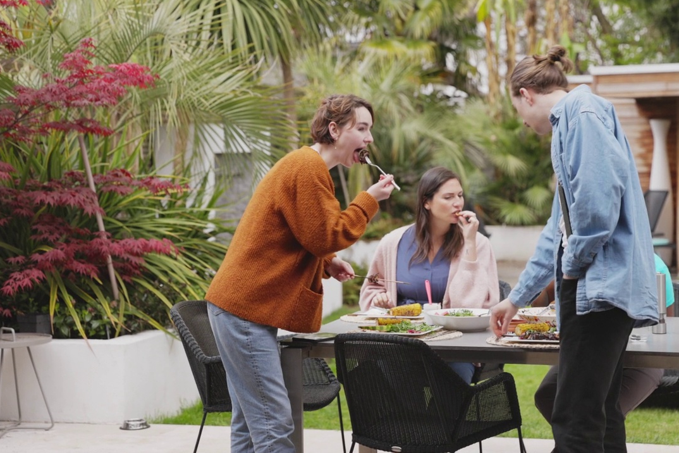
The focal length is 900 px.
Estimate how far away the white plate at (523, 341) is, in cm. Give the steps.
Edges: (500, 338), (559, 342)
True span ≈ 20.4 cm
Apparent span = √((559 − 500)² + (342 − 338)²) = 59 px
Depth = focal length × true span / apparent span = 900 × 20.4 / 59 = 311.2 cm
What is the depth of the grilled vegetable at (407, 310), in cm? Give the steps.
Edges: (389, 312), (422, 309)
True span ≈ 13.8 cm
Apparent span = √((422 − 389)² + (312 − 309)²) = 33 px
Depth = focal length × true span / apparent span = 900 × 13.8 / 33 = 376.4 cm
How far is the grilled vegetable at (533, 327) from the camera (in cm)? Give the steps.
Edges: (515, 328), (551, 327)
True span ≈ 12.7 cm
Apparent span = √((551 − 515)² + (328 − 327)²) = 36 px
Depth = focal length × true span / apparent span = 900 × 12.7 / 36 = 317.5 cm
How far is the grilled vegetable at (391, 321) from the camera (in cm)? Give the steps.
Edges: (376, 321), (407, 320)
True span ≈ 12.1 cm
Apparent span = √((407 − 376)² + (321 − 320)²) = 31 px
Depth = focal length × true span / apparent span = 900 × 12.1 / 31 = 351.3 cm
